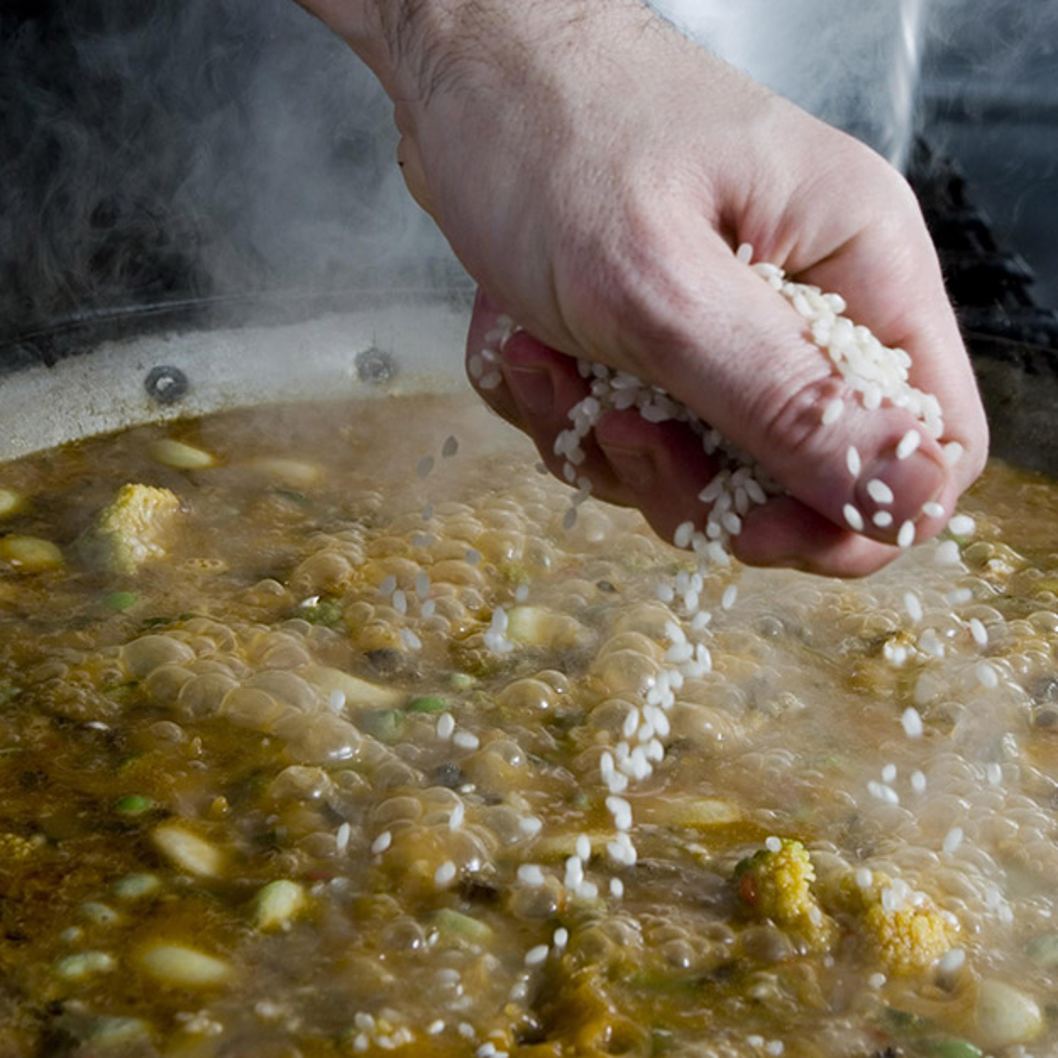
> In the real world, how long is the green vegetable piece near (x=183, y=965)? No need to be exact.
18 mm.
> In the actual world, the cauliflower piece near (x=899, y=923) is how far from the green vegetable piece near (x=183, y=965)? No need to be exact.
132 mm.
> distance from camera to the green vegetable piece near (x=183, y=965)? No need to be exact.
414 mm.
